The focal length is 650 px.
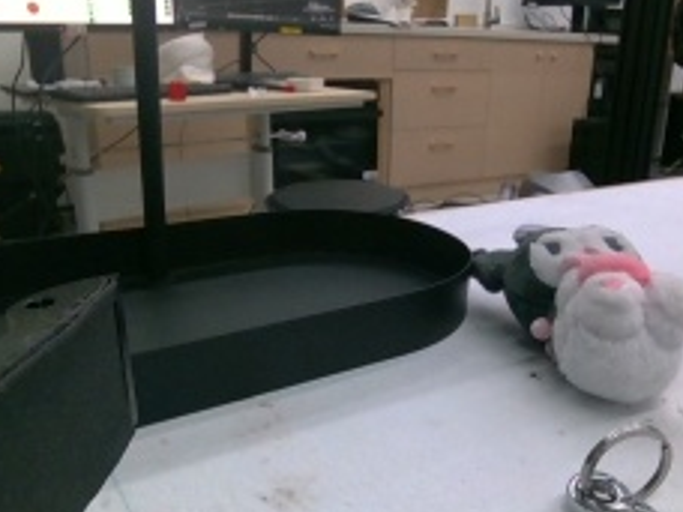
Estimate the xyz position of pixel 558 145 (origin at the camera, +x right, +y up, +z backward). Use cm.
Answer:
(124.6, 63.3, -366.9)

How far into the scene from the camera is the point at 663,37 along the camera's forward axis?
142.4cm

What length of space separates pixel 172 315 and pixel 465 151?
321.3cm

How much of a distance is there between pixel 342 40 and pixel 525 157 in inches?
51.44

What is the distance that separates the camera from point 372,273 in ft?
1.30

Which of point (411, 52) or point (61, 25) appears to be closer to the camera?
point (61, 25)

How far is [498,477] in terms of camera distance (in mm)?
211

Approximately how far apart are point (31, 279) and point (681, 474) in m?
0.32

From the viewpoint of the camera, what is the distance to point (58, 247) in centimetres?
35.4

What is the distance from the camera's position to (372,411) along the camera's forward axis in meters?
0.25

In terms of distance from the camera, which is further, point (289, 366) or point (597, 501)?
point (289, 366)

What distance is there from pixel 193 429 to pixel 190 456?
0.02m

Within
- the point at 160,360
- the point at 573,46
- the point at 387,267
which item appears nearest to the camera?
the point at 160,360

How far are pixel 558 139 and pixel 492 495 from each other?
3725mm

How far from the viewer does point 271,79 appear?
1.88 metres

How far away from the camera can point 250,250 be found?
0.41 meters

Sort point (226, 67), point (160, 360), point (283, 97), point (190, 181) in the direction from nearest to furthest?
point (160, 360), point (283, 97), point (190, 181), point (226, 67)

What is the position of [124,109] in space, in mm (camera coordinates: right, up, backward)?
(-443, 301, -1365)

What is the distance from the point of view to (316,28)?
2.06 m

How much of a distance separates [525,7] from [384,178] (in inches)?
54.16

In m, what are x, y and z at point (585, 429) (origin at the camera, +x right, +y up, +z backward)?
(0.092, -0.065, -0.237)

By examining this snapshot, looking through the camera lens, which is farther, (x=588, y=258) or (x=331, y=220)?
(x=331, y=220)

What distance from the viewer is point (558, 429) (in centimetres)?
23.7
